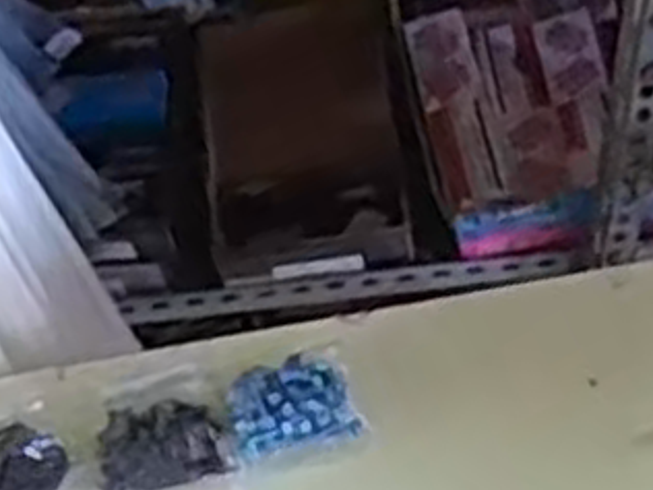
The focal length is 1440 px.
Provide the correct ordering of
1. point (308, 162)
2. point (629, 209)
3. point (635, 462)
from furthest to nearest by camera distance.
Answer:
point (308, 162) → point (629, 209) → point (635, 462)

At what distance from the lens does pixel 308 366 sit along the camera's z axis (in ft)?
2.360

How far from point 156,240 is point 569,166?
289mm

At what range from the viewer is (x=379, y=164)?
1091 mm

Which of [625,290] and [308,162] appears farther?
[308,162]

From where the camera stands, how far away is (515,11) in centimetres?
107.7

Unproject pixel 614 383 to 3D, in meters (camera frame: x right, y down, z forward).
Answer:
(0.146, 0.070, 0.724)

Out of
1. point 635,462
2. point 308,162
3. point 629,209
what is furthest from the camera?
point 308,162

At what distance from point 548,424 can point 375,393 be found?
0.088 meters

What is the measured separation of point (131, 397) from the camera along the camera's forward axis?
722mm

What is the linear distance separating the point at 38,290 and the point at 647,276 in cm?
31.8

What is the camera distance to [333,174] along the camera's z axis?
3.682 feet

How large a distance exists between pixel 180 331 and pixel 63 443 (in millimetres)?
308

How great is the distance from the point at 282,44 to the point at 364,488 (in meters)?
0.497

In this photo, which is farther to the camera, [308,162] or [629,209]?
[308,162]

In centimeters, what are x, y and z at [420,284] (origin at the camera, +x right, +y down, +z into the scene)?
(6.7, 2.8, 102.1)

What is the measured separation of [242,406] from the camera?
70.7 cm

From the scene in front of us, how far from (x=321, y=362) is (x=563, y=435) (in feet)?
0.411

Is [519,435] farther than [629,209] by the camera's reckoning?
No

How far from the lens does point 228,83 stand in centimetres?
112.9

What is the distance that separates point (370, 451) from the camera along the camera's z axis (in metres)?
0.712

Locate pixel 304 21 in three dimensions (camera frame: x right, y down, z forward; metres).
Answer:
(-0.017, -0.173, 1.109)

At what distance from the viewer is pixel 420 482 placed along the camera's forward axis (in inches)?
27.80
